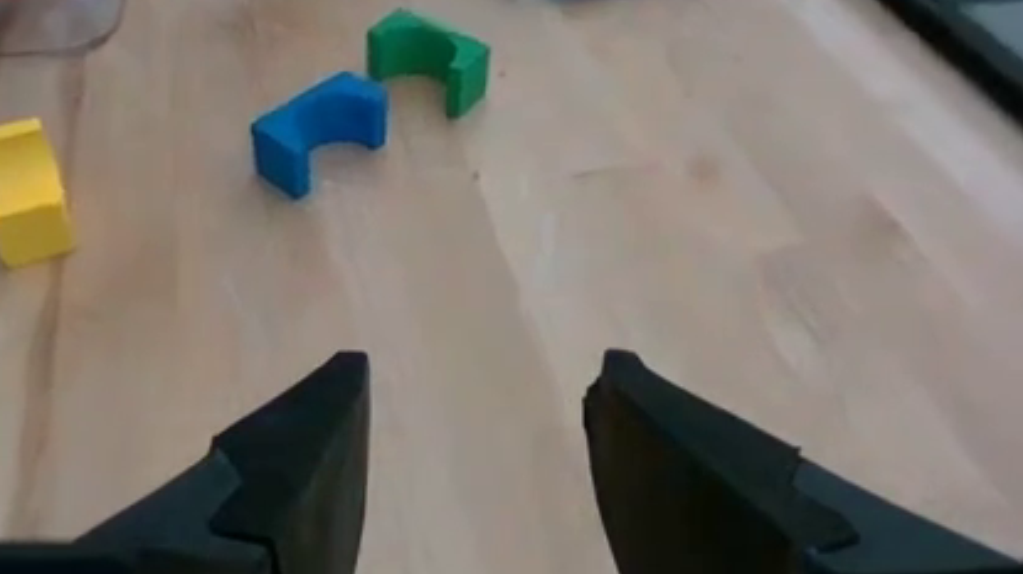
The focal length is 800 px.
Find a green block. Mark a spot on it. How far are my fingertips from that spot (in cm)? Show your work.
Where the fingertips would meet: at (490, 378), depth: about 10.9 cm
Green block: at (415, 45), depth: about 42.6 cm
Forward = object depth - fingertip depth = 42.6 - 10.9 = 31.7 cm
Right of the fingertips: about -0.9 cm
Down from the fingertips: about -12.3 cm
Distance = sqrt(forward^2 + right^2 + down^2) = sqrt(31.7^2 + (-0.9)^2 + (-12.3)^2) = 34.0 cm
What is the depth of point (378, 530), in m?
0.264
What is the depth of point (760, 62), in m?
0.459
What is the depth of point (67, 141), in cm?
39.5
